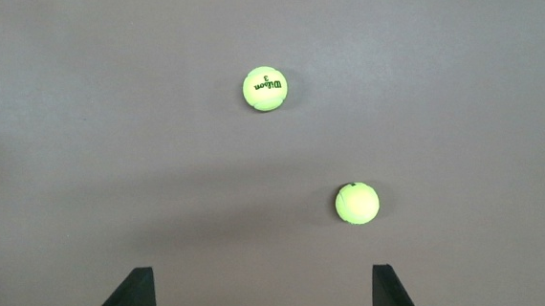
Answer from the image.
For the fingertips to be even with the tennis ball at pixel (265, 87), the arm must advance 0.399 m.
